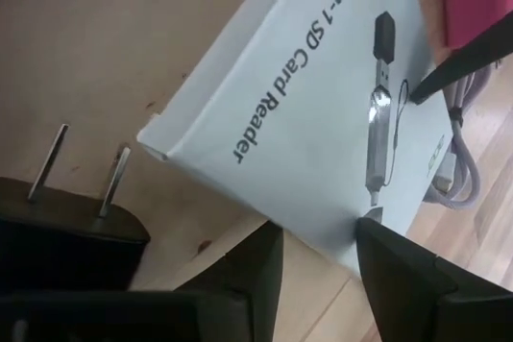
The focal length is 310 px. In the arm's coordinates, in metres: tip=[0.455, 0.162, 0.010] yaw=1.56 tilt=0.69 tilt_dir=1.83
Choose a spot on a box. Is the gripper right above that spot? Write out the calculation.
Box: at (288, 124)
Spot straight below the gripper: (320, 228)
Offset right in the image ≈ -0.021 m
Offset up in the image ≈ 0.036 m
Image right, in the arm's axes = (cos(yaw), sin(yaw)) = (cos(1.56), sin(1.56)) = (0.011, 1.000)
Image up, in the arm's axes = (-sin(yaw), cos(yaw)) = (-1.000, 0.011)
Move = offset right × image right + offset up × image up = -0.021 × (0.011, 1.000) + 0.036 × (-1.000, 0.011) = (-0.036, -0.021) m
New position = tip + move = (0.455, 0.162) + (-0.036, -0.021) = (0.419, 0.141) m
Length of the move = √((-0.036)² + (-0.021)²) = 0.042 m
Lined up (within 0.02 m)? 0.042 ≥ 0.02, so no
